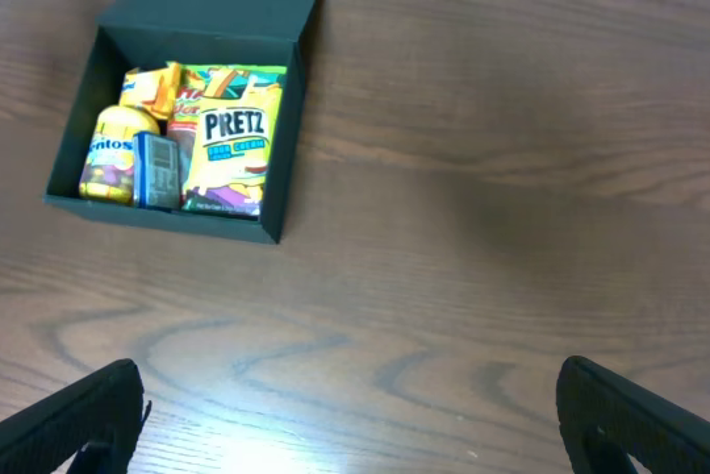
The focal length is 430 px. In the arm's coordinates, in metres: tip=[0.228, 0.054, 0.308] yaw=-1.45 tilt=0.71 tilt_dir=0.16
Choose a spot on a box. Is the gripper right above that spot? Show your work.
Box: pixel (191, 32)
Spot straight below the gripper: (353, 365)
Gap right in the picture: about -0.154 m
Gap up in the picture: about 0.301 m
Picture right, in the arm's axes = (cos(yaw), sin(yaw)) = (cos(-1.45), sin(-1.45)) = (0.121, -0.993)
Picture up, in the arm's axes = (-sin(yaw), cos(yaw)) = (0.993, 0.121)
Move = gap right * picture right + gap up * picture up = -0.154 * (0.121, -0.993) + 0.301 * (0.993, 0.121) = (0.280, 0.189) m
New position = tip + move = (0.228, 0.054) + (0.280, 0.189) = (0.508, 0.243) m
Distance to move = sqrt(0.280^2 + 0.189^2) = 0.338 m
Lined up (within 0.02 m)? 0.338 >= 0.02, so no
